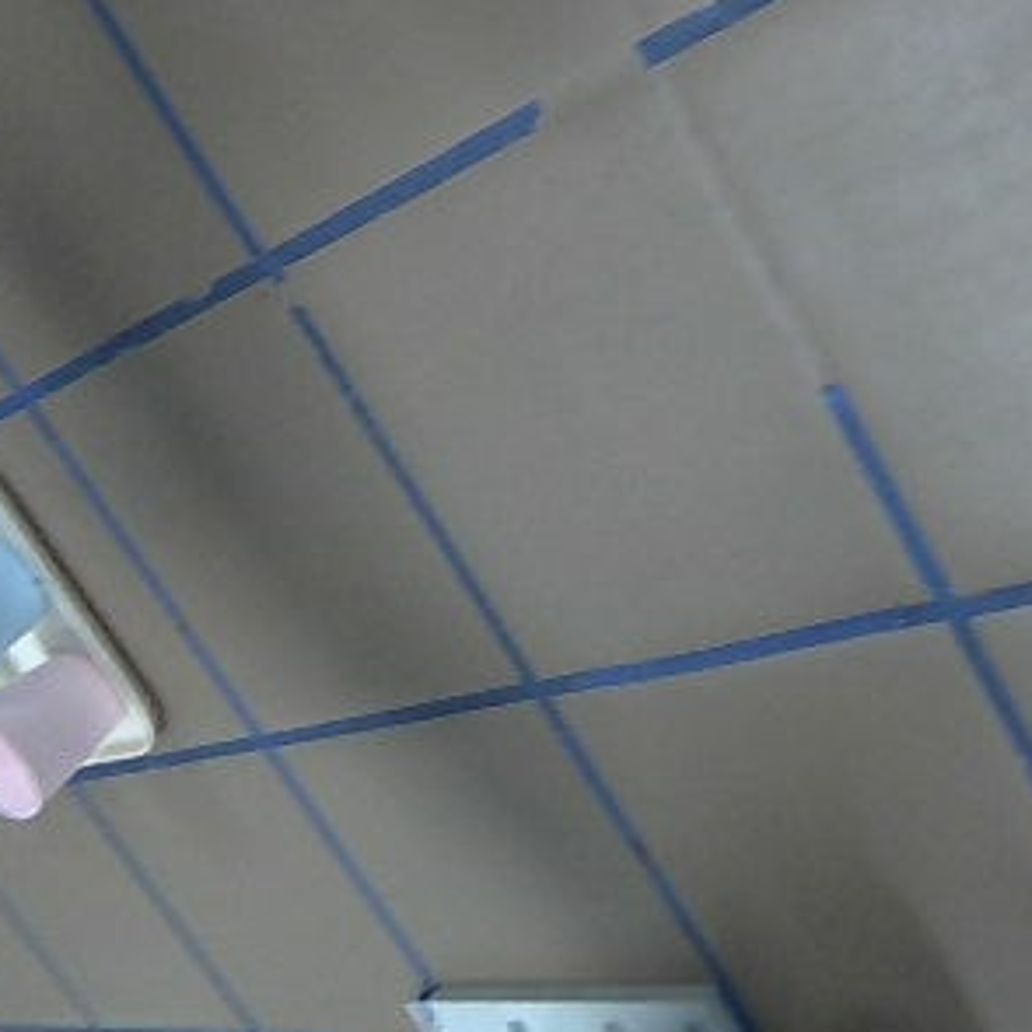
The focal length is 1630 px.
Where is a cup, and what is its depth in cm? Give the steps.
Pixel: (15, 743)
Endpoints: (8, 683), (63, 780)
Size in the image = sqrt((63 - 8)**2 + (780 - 683)**2) = 112 px
Physical size ~ 6.6 cm
Distance from the camera = focal length * physical size / size in the image = 1630 * 6.6 / 112 = 96.1 cm
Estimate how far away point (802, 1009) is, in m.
0.82
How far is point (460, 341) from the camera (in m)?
0.69
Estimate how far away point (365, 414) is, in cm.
75.0
